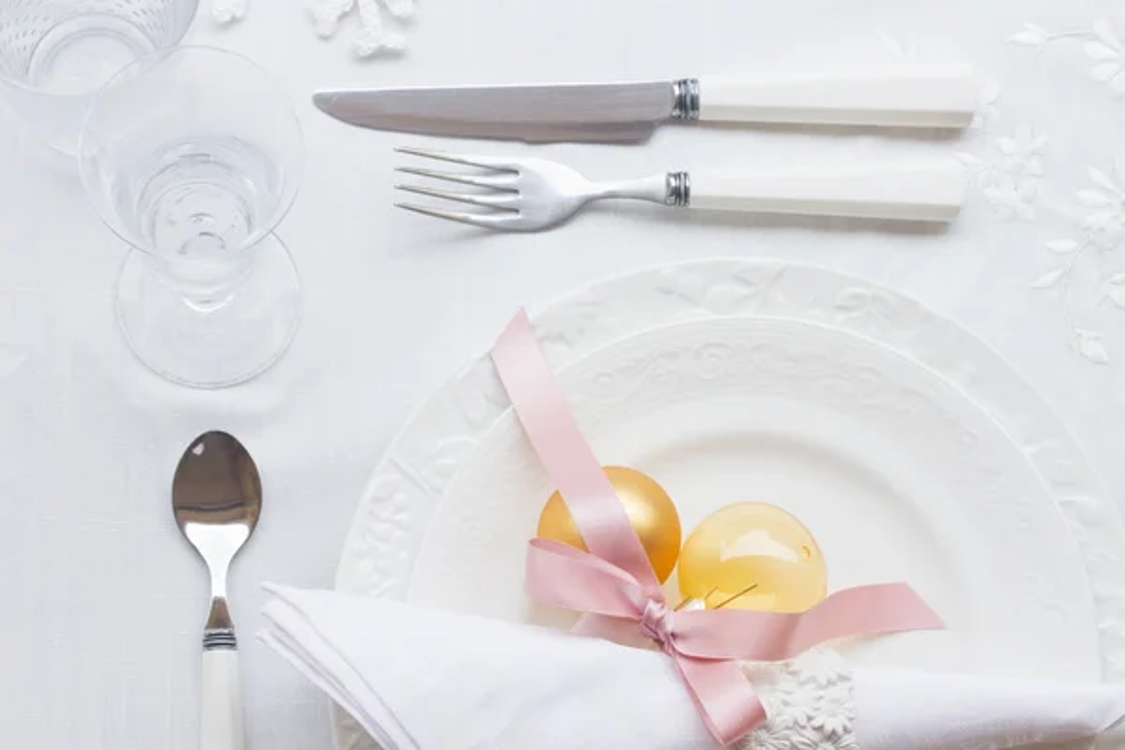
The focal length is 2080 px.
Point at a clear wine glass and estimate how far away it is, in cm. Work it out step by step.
Pixel: (199, 212)
Edge pixels: (180, 47), (218, 385)
Span in the image = √((218 - 180)² + (385 - 47)²) = 340 px
Real span ≈ 12.0 cm
Distance from the camera = focal length · real span / span in the image = 2080 · 12.0 / 340 = 73.4 cm
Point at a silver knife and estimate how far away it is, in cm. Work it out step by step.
Pixel: (662, 105)
Edge pixels: (325, 111), (977, 94)
Span in the image = √((977 - 325)² + (111 - 94)²) = 652 px
Real span ≈ 23.7 cm
Distance from the camera = focal length · real span / span in the image = 2080 · 23.7 / 652 = 75.6 cm
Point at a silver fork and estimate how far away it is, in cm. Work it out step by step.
Pixel: (739, 194)
Edge pixels: (402, 188), (964, 194)
Span in the image = √((964 - 402)² + (194 - 188)²) = 562 px
Real span ≈ 20.2 cm
Distance from the camera = focal length · real span / span in the image = 2080 · 20.2 / 562 = 74.8 cm
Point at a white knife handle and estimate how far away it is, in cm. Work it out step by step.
Pixel: (848, 98)
Edge pixels: (700, 102), (977, 96)
Span in the image = √((977 - 700)² + (102 - 96)²) = 277 px
Real span ≈ 10.1 cm
Distance from the camera = focal length · real span / span in the image = 2080 · 10.1 / 277 = 75.8 cm
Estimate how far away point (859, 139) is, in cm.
76.3
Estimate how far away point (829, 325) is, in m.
0.719
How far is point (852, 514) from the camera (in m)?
0.723
